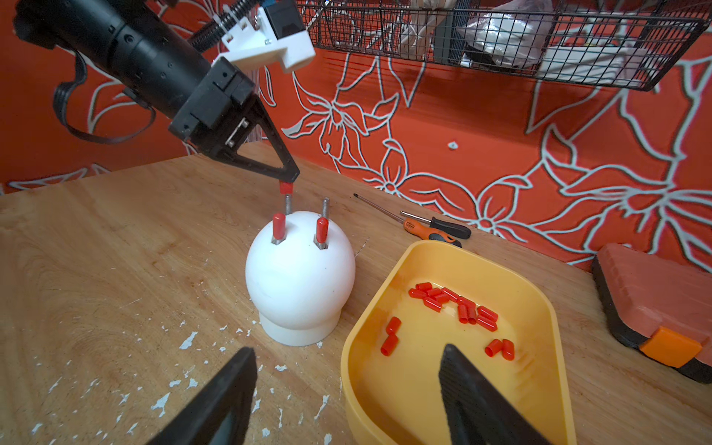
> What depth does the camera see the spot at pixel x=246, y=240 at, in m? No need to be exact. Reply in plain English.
Depth: 0.41 metres.
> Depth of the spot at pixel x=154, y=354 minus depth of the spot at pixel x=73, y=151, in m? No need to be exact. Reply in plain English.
Something like -0.28 metres.
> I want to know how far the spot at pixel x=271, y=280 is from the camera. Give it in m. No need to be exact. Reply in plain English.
Looks like 0.23 metres.
